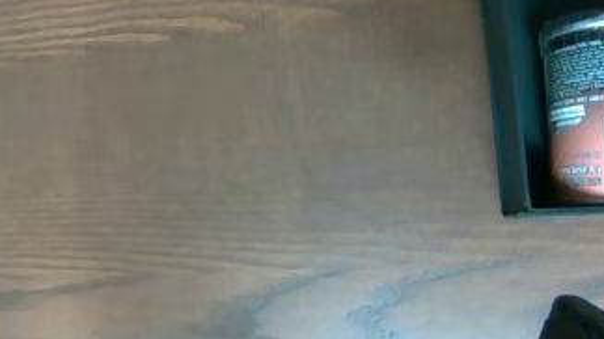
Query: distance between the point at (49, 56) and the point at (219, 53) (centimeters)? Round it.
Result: About 15 cm.
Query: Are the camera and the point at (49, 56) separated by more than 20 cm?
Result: Yes.
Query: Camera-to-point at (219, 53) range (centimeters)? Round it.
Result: About 46 cm.
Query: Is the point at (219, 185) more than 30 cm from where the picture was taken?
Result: Yes.
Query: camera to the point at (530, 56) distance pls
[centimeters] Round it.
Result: About 41 cm.
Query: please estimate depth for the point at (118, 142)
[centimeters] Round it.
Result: About 47 cm.
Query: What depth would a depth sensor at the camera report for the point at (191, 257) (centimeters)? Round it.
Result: About 45 cm.
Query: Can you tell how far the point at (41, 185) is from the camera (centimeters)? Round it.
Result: About 48 cm.
